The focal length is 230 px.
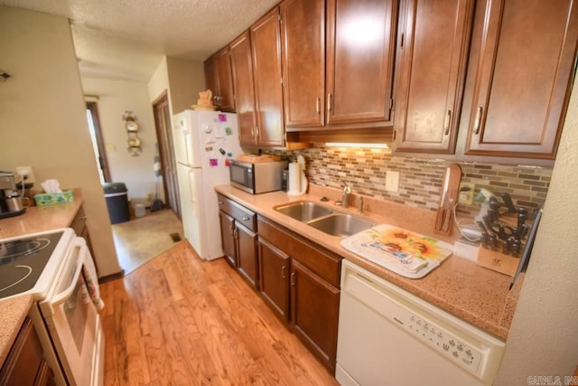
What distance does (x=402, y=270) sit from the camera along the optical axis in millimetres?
923

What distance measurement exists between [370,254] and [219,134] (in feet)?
6.39

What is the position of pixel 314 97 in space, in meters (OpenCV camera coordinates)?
(0.17, -0.62, 1.52)

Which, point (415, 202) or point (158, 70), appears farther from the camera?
point (158, 70)

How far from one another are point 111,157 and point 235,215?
11.1 ft

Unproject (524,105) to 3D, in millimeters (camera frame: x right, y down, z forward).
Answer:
(770, -287, 765)

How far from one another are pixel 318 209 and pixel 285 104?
2.79 ft

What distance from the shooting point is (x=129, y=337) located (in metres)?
1.68

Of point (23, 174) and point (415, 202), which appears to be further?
point (23, 174)

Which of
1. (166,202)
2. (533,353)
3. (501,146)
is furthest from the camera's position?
(166,202)

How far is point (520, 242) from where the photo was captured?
2.90 feet

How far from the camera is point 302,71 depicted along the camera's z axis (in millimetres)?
1566

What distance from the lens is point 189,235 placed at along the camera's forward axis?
117 inches

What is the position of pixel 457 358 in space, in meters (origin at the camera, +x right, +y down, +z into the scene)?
(0.56, 0.55, 0.78)

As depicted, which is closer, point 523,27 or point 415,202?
point 523,27

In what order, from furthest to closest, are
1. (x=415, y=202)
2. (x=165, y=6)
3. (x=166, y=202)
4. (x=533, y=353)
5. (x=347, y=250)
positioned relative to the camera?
(x=166, y=202), (x=165, y=6), (x=415, y=202), (x=347, y=250), (x=533, y=353)

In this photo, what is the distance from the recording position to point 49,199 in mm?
1866

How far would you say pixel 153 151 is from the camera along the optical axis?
4.39 meters

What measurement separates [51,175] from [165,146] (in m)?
2.09

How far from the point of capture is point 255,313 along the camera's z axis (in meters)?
1.90

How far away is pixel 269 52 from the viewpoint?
1825 millimetres

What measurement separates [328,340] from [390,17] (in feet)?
5.54

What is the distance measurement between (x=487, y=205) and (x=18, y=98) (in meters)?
3.14
